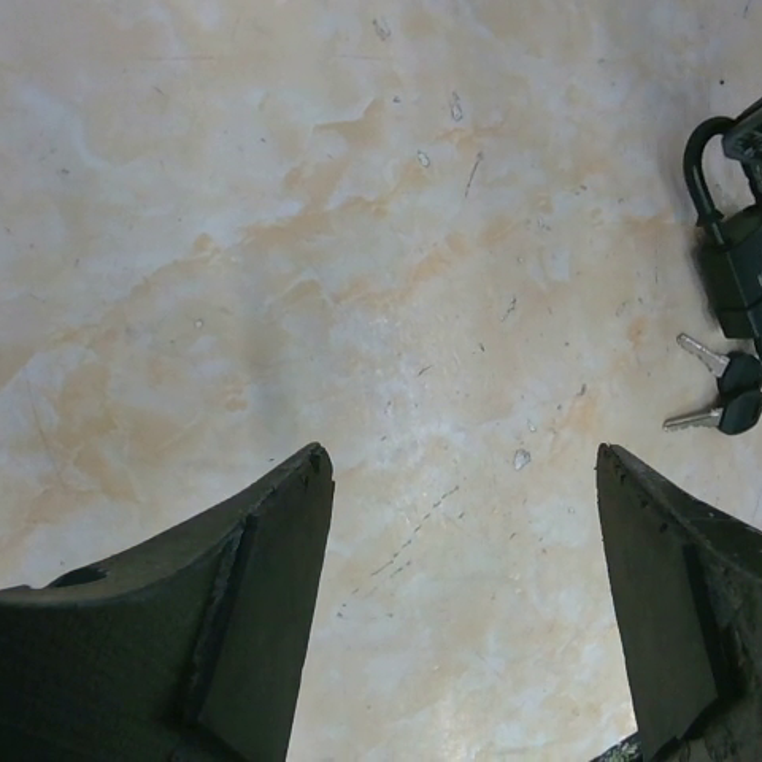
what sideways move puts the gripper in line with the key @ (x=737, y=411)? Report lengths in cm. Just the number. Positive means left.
-14.2
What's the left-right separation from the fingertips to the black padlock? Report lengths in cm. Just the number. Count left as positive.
-13.4
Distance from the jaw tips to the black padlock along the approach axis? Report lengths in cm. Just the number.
14.8
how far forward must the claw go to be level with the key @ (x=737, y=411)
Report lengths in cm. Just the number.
11.7
